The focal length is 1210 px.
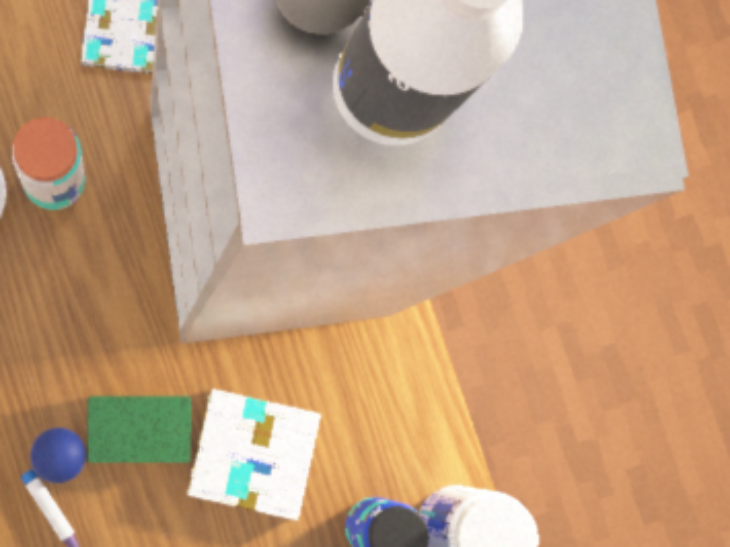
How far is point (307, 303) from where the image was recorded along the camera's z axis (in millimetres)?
1000

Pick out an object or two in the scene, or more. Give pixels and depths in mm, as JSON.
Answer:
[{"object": "bottle", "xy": [430, 38], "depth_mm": 497}, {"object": "jar", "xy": [480, 533], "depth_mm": 1159}]

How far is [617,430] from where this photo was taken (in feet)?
6.824

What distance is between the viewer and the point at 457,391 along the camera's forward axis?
4.362 ft

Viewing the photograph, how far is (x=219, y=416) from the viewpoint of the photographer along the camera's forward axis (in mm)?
1244

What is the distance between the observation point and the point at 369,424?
130.6 cm

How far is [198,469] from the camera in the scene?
123.3cm
